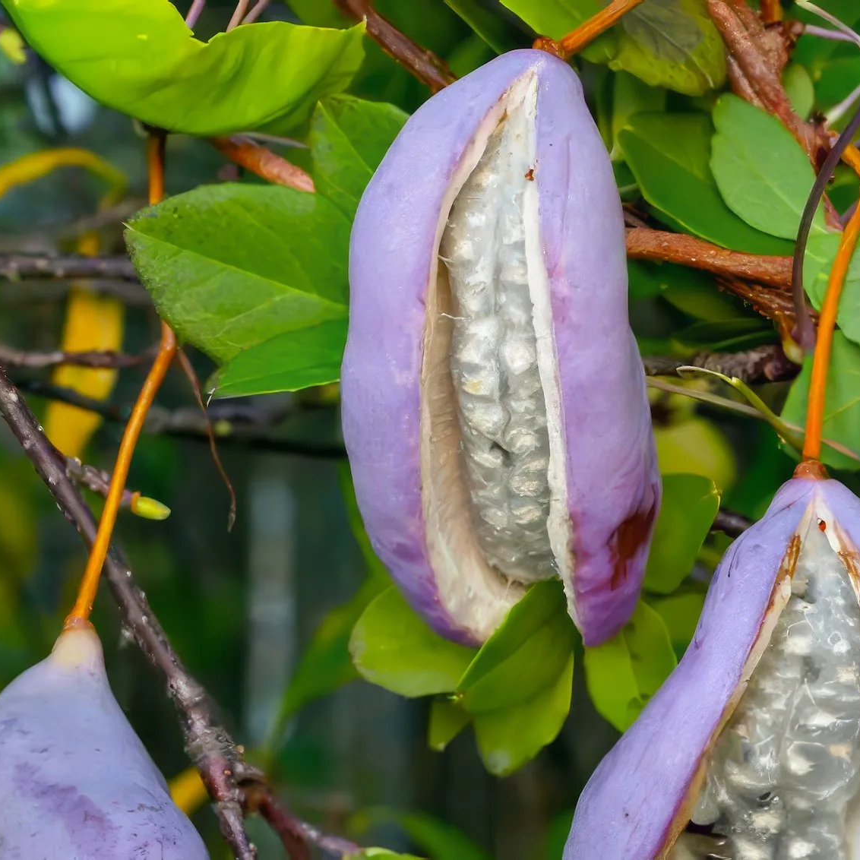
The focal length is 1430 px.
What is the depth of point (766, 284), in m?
0.250
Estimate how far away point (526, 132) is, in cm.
21.6
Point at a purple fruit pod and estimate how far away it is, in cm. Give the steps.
Location: (497, 361)
Endpoints: (488, 64), (502, 618)
Apparent span = √((502 - 488)² + (618 - 64)²) = 554 px
Real span ≈ 8.4 cm
Distance from the camera = focal length × real span / apparent span = 1430 × 8.4 / 554 = 21.7 cm
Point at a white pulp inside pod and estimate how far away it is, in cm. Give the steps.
Location: (494, 381)
Endpoints: (484, 634), (523, 75)
Apparent span = √((523 - 484)² + (634 - 75)²) = 560 px
Real span ≈ 8.9 cm
Distance from the camera = focal length × real span / apparent span = 1430 × 8.9 / 560 = 22.7 cm
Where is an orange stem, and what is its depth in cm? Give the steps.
Location: (134, 419)
Endpoints: (86, 624), (163, 135)
Apparent span = √((163 - 86)² + (624 - 135)²) = 495 px
Real span ≈ 8.4 cm
Distance from the camera = focal length × real span / apparent span = 1430 × 8.4 / 495 = 24.3 cm
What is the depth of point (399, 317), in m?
0.210
